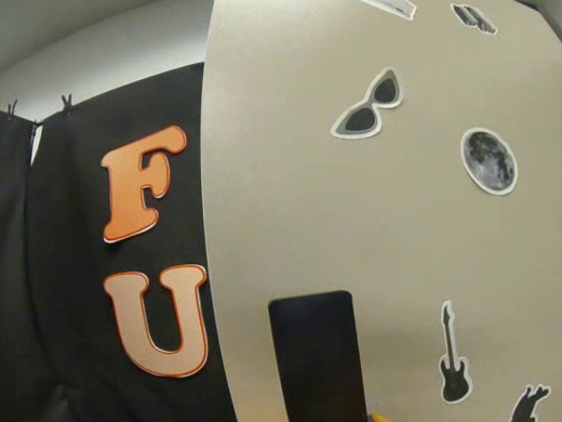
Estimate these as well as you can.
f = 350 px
How far is the spot at (58, 120) from me, looking through this camera? 103.1 cm
Quick one: depth of the spot at (161, 78)? 96.8 cm
If you stretched a string from the spot at (146, 108) straight to the spot at (161, 78), how long would it be? 12.3 cm
Kindly provide the distance between the spot at (58, 120) and the spot at (47, 180). 25.4 cm
how far between the spot at (49, 154) and the spot at (149, 201) 51.1 cm
